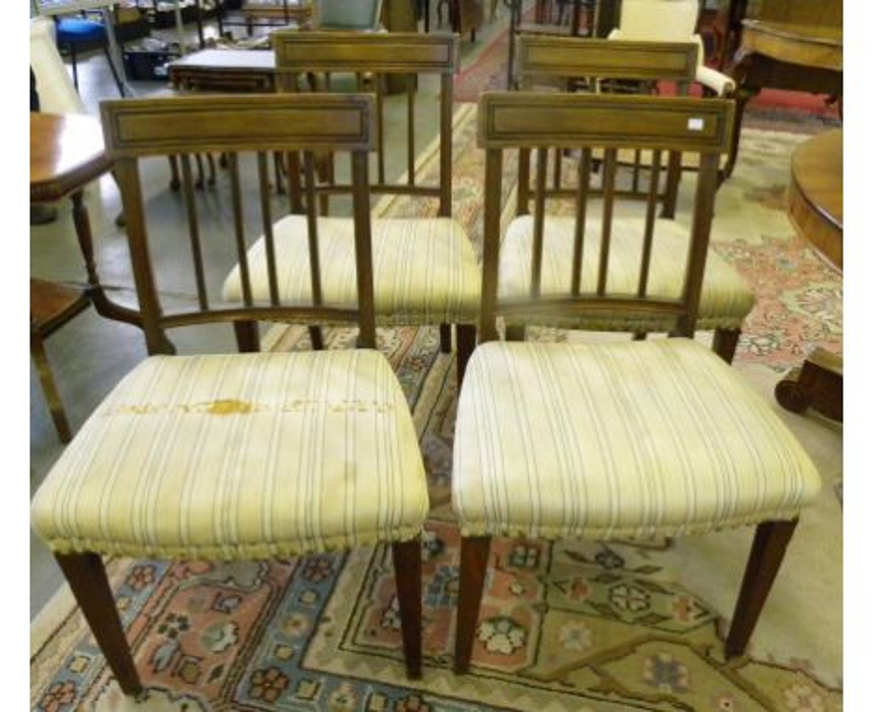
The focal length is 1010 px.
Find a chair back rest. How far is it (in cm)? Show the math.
Location: (239, 202)
Edges: (125, 220), (366, 176)
Apparent size = sqrt((366 - 125)**2 + (220 - 176)**2) = 245 px
True size ~ 39.9 cm
Distance from the camera = focal length * true size / apparent size = 1010 * 39.9 / 245 = 164.5 cm
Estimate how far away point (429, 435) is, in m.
2.275
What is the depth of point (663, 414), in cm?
158.5
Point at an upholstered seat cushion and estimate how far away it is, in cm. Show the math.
Location: (241, 459)
Edges: (40, 489), (416, 440)
Apparent size = sqrt((416 - 40)**2 + (489 - 440)**2) = 379 px
True size ~ 56.2 cm
Distance from the camera = focal length * true size / apparent size = 1010 * 56.2 / 379 = 149.8 cm
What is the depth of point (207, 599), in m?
1.871
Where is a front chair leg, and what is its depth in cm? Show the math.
Location: (101, 614)
Edges: (75, 554), (135, 694)
Apparent size = sqrt((135 - 75)**2 + (694 - 554)**2) = 152 px
True size ~ 23.6 cm
Distance from the camera = focal length * true size / apparent size = 1010 * 23.6 / 152 = 156.8 cm
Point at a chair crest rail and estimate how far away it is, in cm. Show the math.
Location: (222, 123)
Edges: (103, 127), (370, 122)
Apparent size = sqrt((370 - 103)**2 + (127 - 122)**2) = 267 px
True size ~ 43.1 cm
Distance from the camera = focal length * true size / apparent size = 1010 * 43.1 / 267 = 163.0 cm
